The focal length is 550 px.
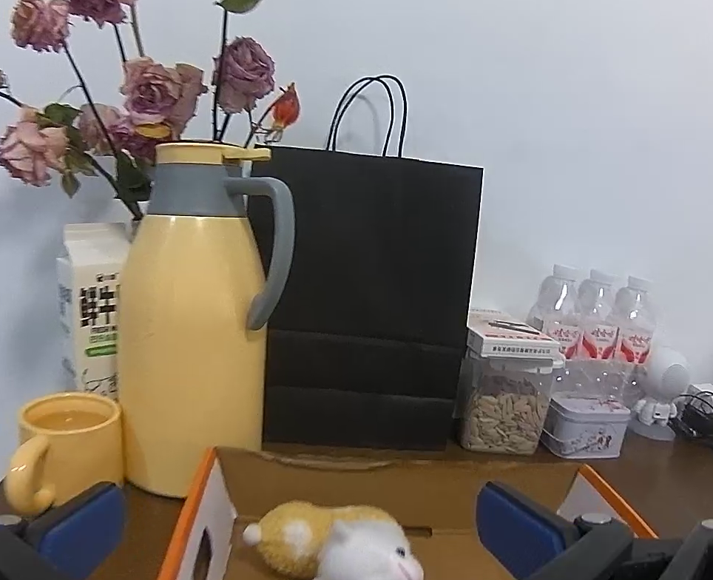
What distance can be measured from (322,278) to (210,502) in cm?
29.3

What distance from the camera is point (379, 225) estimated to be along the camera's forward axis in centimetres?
59.4

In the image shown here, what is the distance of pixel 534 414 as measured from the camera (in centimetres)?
62.0

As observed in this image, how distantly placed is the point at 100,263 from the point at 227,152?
7.07 inches

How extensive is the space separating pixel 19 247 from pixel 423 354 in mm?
548

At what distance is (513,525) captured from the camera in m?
0.117

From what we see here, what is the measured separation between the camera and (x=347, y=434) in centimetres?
61.4

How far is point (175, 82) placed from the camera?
0.449m

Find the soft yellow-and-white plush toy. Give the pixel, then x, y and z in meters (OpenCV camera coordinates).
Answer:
[336,548], at (-0.010, 0.146, 0.289)

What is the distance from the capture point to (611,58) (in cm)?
69.7

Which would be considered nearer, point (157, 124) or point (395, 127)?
point (157, 124)

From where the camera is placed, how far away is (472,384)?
2.032 feet

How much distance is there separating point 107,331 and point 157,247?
137 millimetres

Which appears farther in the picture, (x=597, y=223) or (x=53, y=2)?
(x=597, y=223)

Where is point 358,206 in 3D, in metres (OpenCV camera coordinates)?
(0.003, -0.090, 0.592)

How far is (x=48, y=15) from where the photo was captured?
0.434m

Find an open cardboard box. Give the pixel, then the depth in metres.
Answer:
[188, 522], 0.308 metres

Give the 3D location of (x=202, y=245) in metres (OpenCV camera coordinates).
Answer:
(-0.125, -0.038, 0.440)

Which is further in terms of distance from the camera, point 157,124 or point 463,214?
point 463,214
